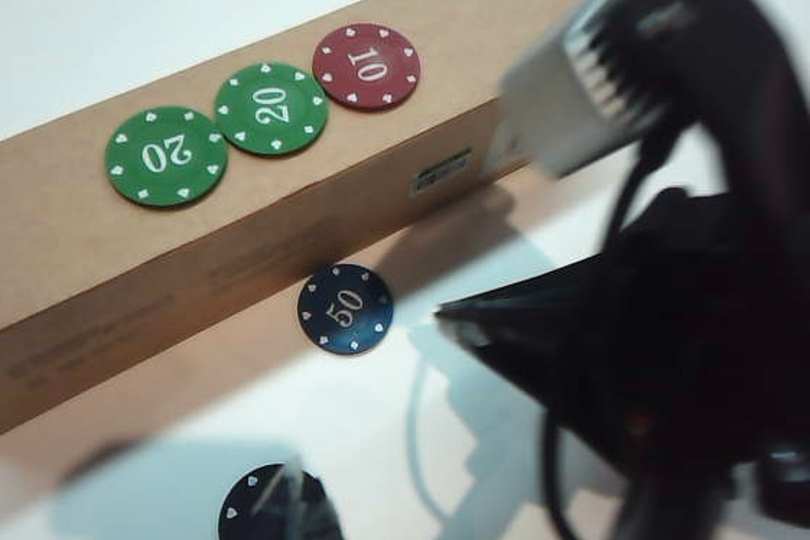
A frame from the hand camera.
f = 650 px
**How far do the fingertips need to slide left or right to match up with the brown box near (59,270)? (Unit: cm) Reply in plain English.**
It comes to 8.2 cm left.

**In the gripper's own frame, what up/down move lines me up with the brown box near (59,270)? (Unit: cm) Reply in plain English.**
Move 2.3 cm down.

